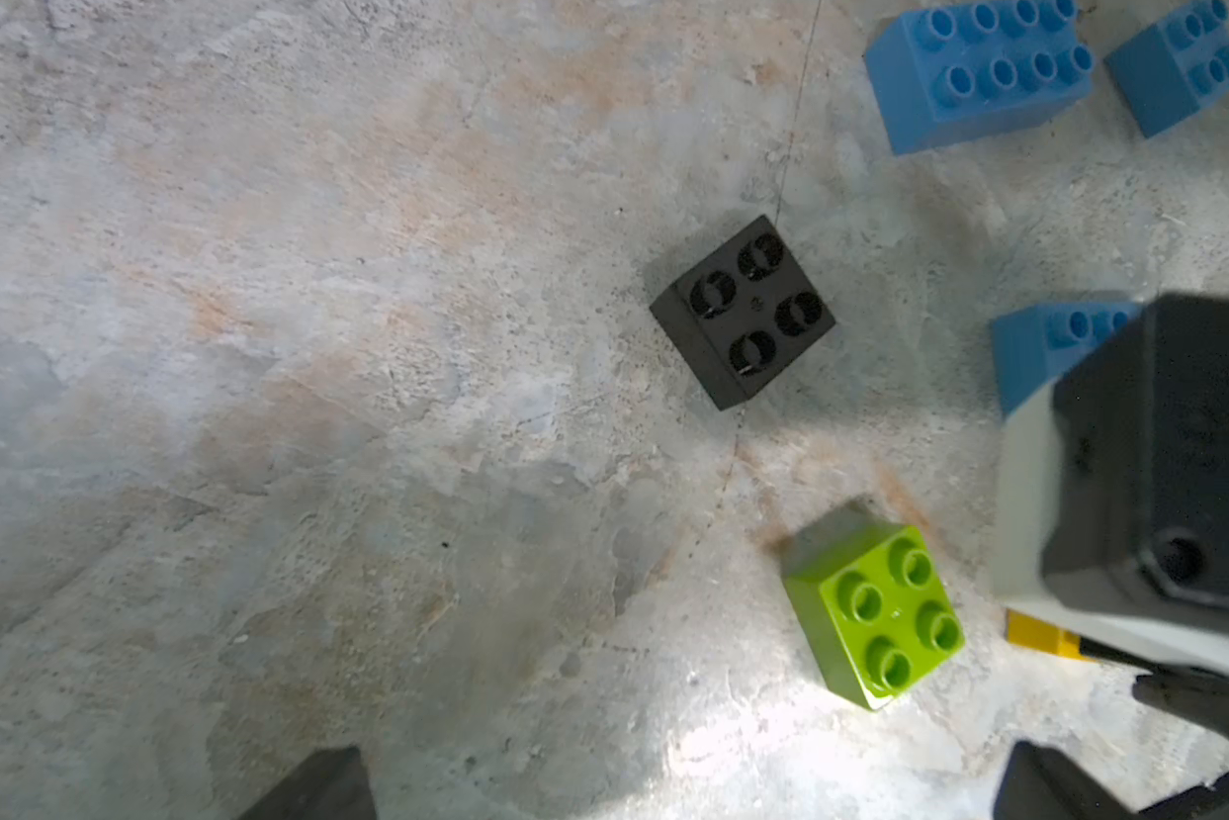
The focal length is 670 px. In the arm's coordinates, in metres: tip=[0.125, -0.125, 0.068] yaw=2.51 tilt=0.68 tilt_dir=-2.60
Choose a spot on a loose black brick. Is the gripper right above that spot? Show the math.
Loose black brick: pixel (746, 307)
Spot straight below the gripper: (597, 673)
Error right in the image ≈ 0.031 m
Error up in the image ≈ 0.080 m
Image right, in the arm's axes = (cos(yaw), sin(yaw)) = (cos(2.51), sin(2.51)) = (-0.807, 0.590)
Image up, in the arm's axes = (-sin(yaw), cos(yaw)) = (-0.590, -0.807)
Move = error right * image right + error up * image up = 0.031 * (-0.807, 0.590) + 0.080 * (-0.590, -0.807) = (-0.072, -0.046) m
New position = tip + move = (0.125, -0.125) + (-0.072, -0.046) = (0.053, -0.171) m
Distance to move = sqrt((-0.072)^2 + (-0.046)^2) = 0.085 m
Lined up (within 0.02 m)? 0.085 >= 0.02, so no
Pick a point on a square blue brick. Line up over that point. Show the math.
Square blue brick: pixel (1183, 64)
Spot straight below the gripper: (597, 673)
Error right in the image ≈ 0.191 m
Error up in the image ≈ 0.172 m
Image right, in the arm's axes = (cos(yaw), sin(yaw)) = (cos(2.51), sin(2.51)) = (-0.807, 0.590)
Image up, in the arm's axes = (-sin(yaw), cos(yaw)) = (-0.590, -0.807)
Move = error right * image right + error up * image up = 0.191 * (-0.807, 0.590) + 0.172 * (-0.590, -0.807) = (-0.256, -0.026) m
New position = tip + move = (0.125, -0.125) + (-0.256, -0.026) = (-0.131, -0.151) m
Distance to move = sqrt((-0.256)^2 + (-0.026)^2) = 0.257 m
Lined up before the move (within 0.02 m)? 0.257 >= 0.02, so no
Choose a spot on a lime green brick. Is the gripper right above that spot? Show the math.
Lime green brick: pixel (871, 604)
Spot straight below the gripper: (597, 673)
Error right in the image ≈ 0.062 m
Error up in the image ≈ 0.014 m
Image right, in the arm's axes = (cos(yaw), sin(yaw)) = (cos(2.51), sin(2.51)) = (-0.807, 0.590)
Image up, in the arm's axes = (-sin(yaw), cos(yaw)) = (-0.590, -0.807)
Move = error right * image right + error up * image up = 0.062 * (-0.807, 0.590) + 0.014 * (-0.590, -0.807) = (-0.058, 0.025) m
New position = tip + move = (0.125, -0.125) + (-0.058, 0.025) = (0.067, -0.100) m
Distance to move = sqrt((-0.058)^2 + 0.025^2) = 0.063 m
Lined up (within 0.02 m)? 0.063 >= 0.02, so no
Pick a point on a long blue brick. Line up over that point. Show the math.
Long blue brick: pixel (978, 69)
Spot straight below the gripper: (597, 673)
Error right in the image ≈ 0.105 m
Error up in the image ≈ 0.153 m
Image right, in the arm's axes = (cos(yaw), sin(yaw)) = (cos(2.51), sin(2.51)) = (-0.807, 0.590)
Image up, in the arm's axes = (-sin(yaw), cos(yaw)) = (-0.590, -0.807)
Move = error right * image right + error up * image up = 0.105 * (-0.807, 0.590) + 0.153 * (-0.590, -0.807) = (-0.175, -0.062) m
New position = tip + move = (0.125, -0.125) + (-0.175, -0.062) = (-0.050, -0.187) m
Distance to move = sqrt((-0.175)^2 + (-0.062)^2) = 0.186 m
Lined up before the move (within 0.02 m)? 0.186 >= 0.02, so no
